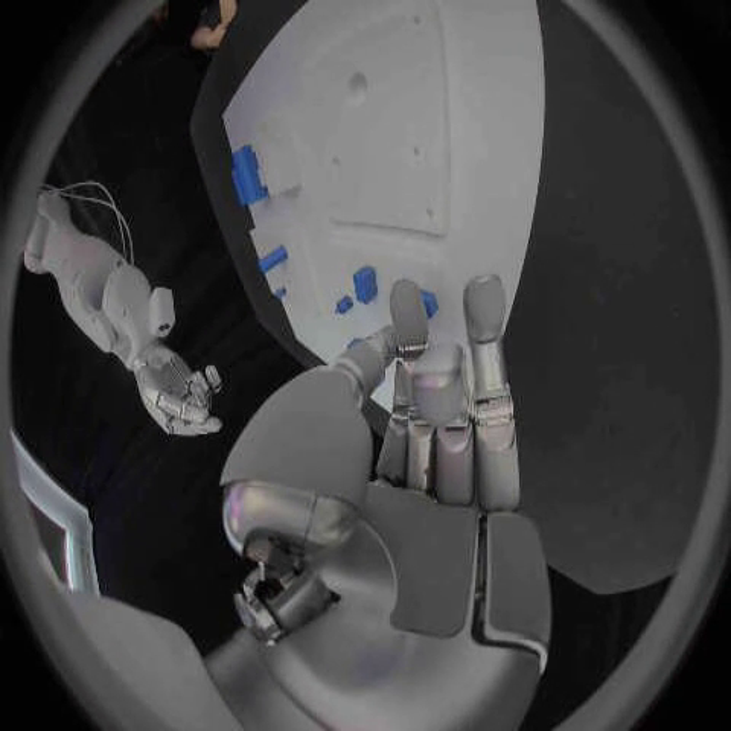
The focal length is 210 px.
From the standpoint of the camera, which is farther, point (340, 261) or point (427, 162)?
point (340, 261)

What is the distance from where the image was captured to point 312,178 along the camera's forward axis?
0.160 m

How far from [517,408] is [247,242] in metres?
0.536

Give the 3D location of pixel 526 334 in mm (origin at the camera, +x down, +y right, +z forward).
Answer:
(-19, 115, 124)

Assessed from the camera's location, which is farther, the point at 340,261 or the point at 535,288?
the point at 340,261

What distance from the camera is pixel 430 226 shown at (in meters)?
0.118

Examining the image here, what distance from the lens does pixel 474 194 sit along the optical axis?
0.314ft

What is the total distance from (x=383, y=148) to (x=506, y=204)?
8.1cm

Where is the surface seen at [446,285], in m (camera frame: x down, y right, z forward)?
(-0.048, 0.058, 0.142)

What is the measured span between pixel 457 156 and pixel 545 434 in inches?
7.91

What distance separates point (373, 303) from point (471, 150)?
0.140 metres

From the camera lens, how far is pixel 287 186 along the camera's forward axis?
174mm

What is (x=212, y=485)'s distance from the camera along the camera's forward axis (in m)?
0.690

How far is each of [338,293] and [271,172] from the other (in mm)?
140

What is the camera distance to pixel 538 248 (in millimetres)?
90

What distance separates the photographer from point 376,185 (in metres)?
0.124

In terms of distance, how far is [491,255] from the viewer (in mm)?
110

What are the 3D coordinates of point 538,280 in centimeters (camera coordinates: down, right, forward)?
(-4.3, 10.8, 10.0)

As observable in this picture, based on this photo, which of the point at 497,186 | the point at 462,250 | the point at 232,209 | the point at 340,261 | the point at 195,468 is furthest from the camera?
the point at 195,468

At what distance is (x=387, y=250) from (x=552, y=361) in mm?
146

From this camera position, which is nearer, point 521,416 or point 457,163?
point 457,163

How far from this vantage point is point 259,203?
254mm

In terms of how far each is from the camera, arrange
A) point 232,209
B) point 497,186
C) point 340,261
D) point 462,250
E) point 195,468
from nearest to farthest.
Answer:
1. point 497,186
2. point 462,250
3. point 340,261
4. point 232,209
5. point 195,468
